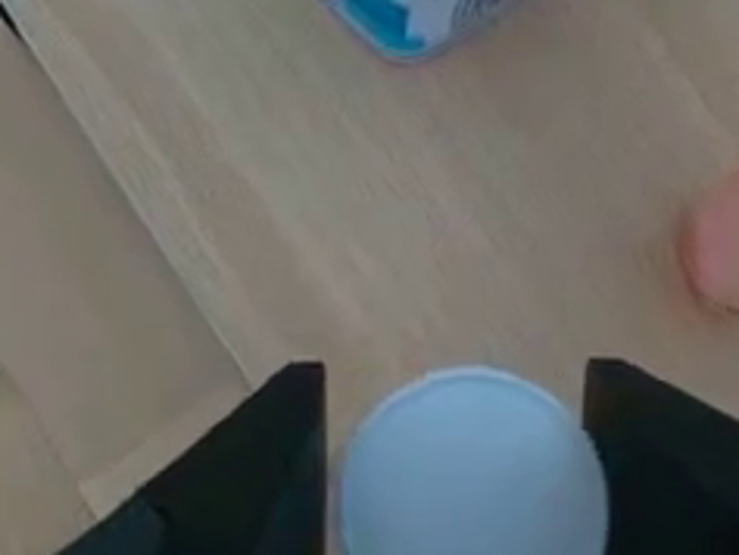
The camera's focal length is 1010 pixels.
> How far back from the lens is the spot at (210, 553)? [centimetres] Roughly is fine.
7 centimetres
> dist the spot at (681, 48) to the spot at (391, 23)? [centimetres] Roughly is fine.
5 centimetres
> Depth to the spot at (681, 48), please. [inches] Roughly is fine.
7 inches
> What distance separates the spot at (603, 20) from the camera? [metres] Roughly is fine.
0.17 metres
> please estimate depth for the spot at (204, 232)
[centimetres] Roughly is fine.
16 centimetres
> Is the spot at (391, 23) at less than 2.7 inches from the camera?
No
